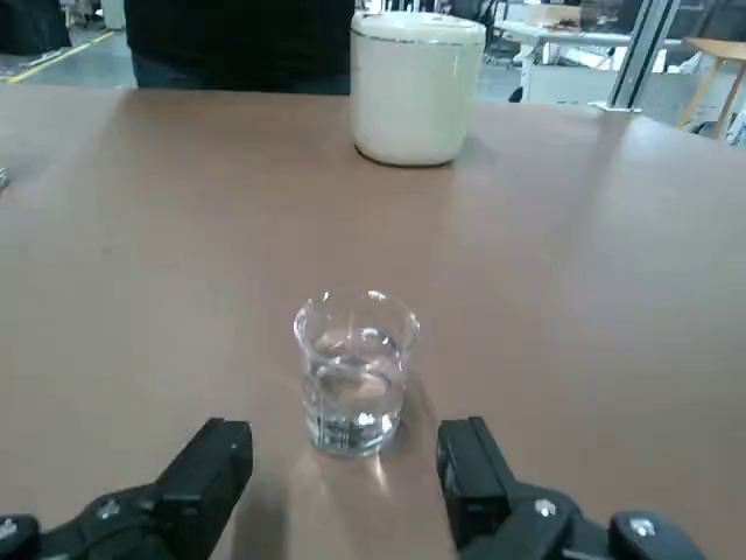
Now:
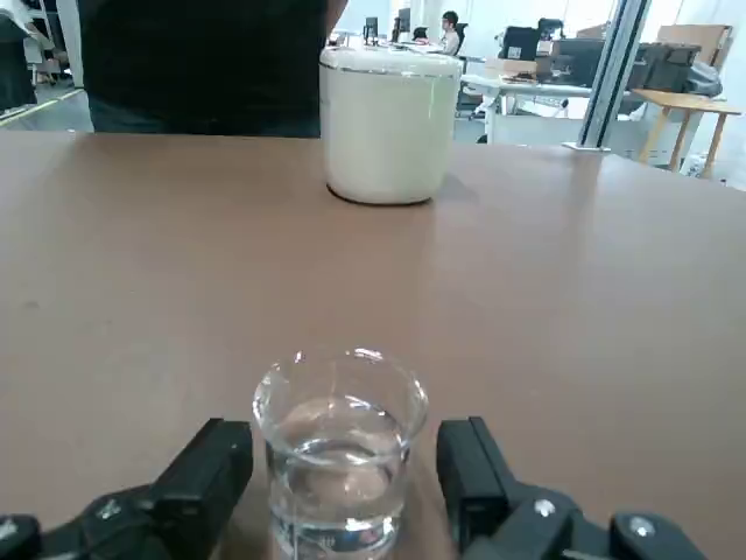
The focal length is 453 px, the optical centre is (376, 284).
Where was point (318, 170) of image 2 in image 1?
[348, 131]
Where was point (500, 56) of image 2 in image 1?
[542, 3]
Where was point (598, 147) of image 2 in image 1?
[629, 108]
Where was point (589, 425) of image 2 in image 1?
[563, 365]
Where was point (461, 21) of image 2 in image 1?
out of view
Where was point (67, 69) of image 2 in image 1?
[98, 10]
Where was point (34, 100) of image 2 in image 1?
[69, 43]
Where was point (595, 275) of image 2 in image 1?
[597, 240]
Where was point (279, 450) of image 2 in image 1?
[313, 359]
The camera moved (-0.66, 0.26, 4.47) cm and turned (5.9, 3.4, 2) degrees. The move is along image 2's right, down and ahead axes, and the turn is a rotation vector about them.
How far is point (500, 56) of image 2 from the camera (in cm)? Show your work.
Match in image 1: (542, 3)
Lens distortion: small
With the camera's turn undone = (542, 3) rotated by (-5.9, -3.4, -2) degrees = (496, 64)
Shift in y = 64 − 56 = 8 px, too small to triangulate
Depth ≈ 239.7 cm
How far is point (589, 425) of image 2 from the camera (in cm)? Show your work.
Match in image 1: (563, 365)
Lens distortion: small
With the camera's turn undone = (563, 365) rotated by (-5.9, -3.4, -2) degrees = (540, 406)
Shift in x = 540 − 589 = -49 px
Pixels from centre = 540 − 376 = 164 px
Depth = (focal length × move right − pixels from centre × move ahead) / shift = (453 × (-0.66) − 164 × 4.47) / (-49) = (-298.98 − 733.08) / (-49) = -1032.06 / (-49) = 21.1 cm
